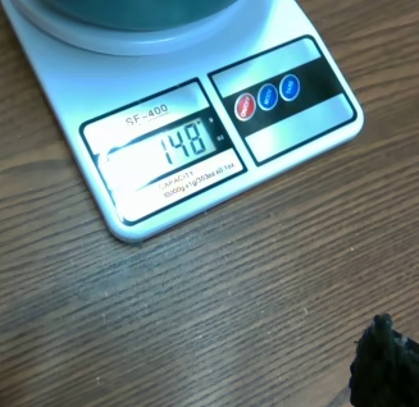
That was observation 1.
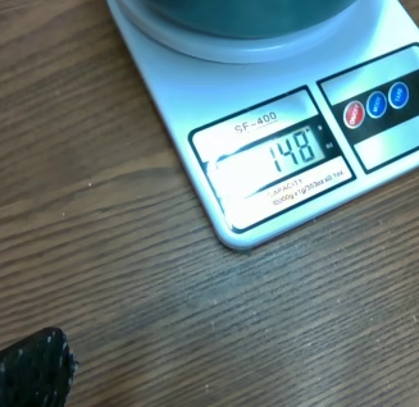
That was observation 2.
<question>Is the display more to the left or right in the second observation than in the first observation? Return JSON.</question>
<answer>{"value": "right"}</answer>
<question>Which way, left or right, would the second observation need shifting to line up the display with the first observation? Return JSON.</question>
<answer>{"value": "left"}</answer>
